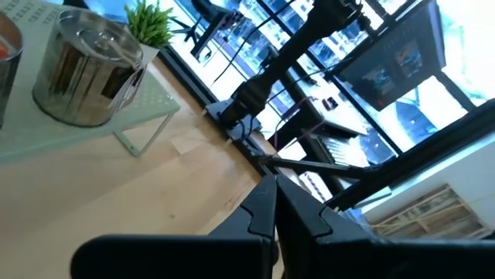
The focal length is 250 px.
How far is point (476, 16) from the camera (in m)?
2.648
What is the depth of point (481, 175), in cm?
270.1
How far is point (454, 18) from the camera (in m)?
2.720
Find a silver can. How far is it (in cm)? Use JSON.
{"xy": [91, 70], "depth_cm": 22.2}
